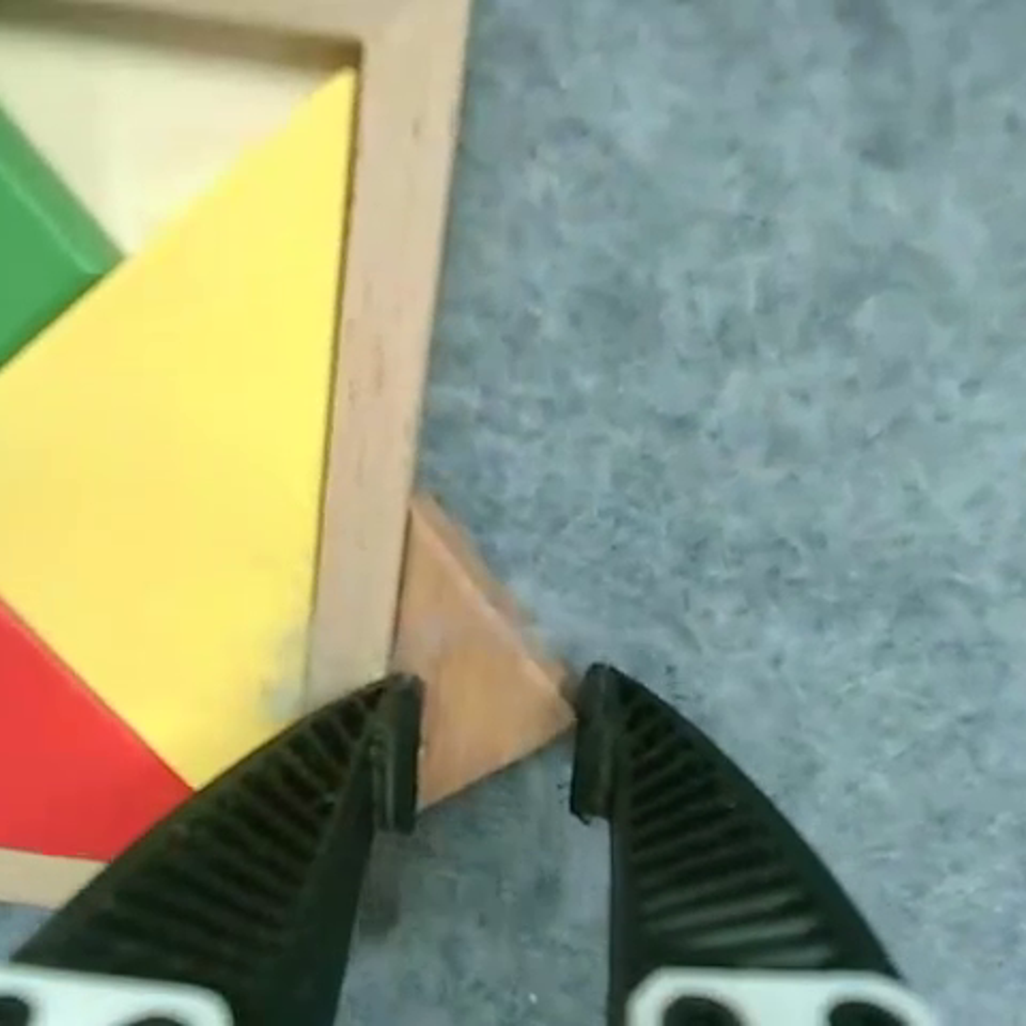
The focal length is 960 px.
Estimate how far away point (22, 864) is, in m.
0.129
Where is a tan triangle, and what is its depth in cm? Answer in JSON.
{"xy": [464, 665], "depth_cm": 12.1}
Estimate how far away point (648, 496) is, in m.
0.116
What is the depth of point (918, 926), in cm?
13.7
